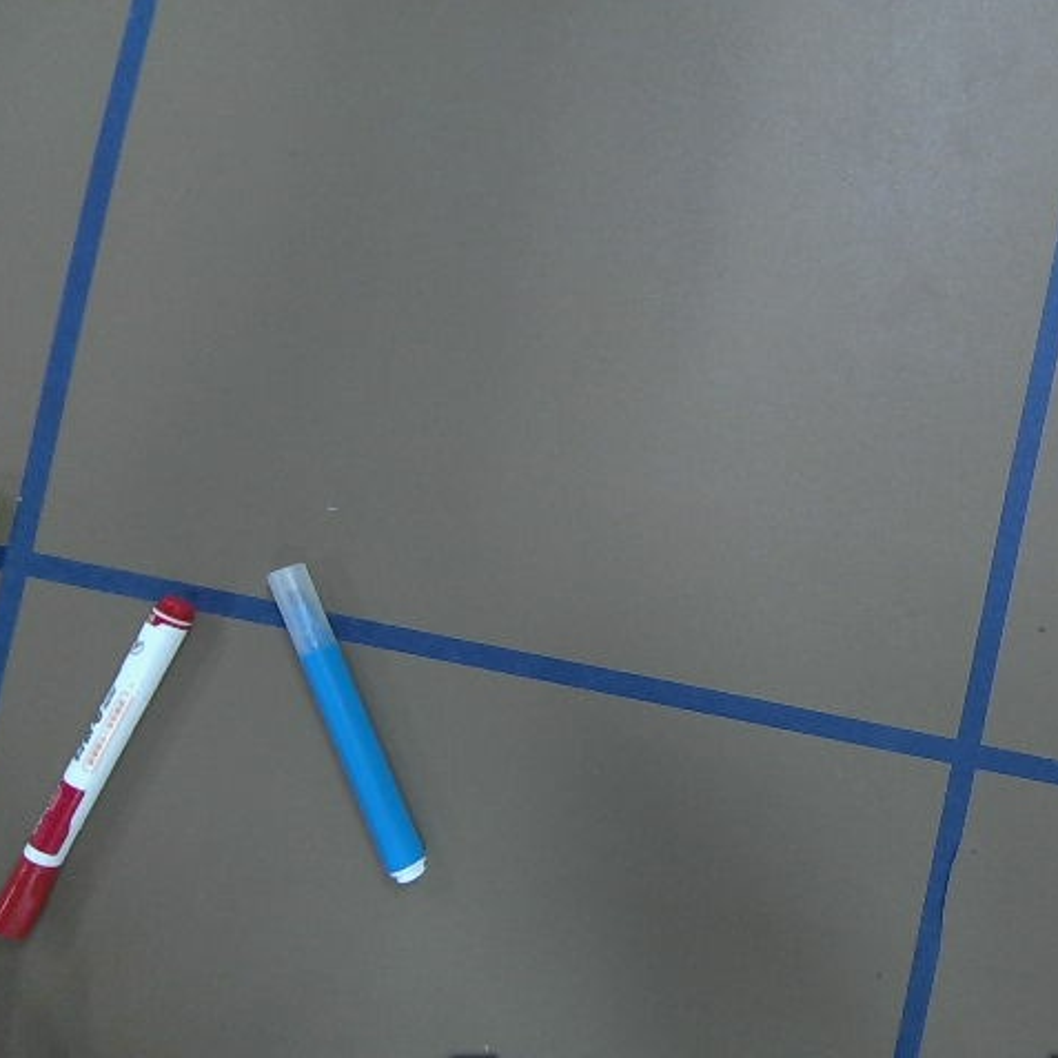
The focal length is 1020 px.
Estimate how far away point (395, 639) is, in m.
0.418
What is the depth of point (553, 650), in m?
0.420
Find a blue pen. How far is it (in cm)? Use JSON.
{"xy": [400, 848], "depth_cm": 40.2}
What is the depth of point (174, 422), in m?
0.419
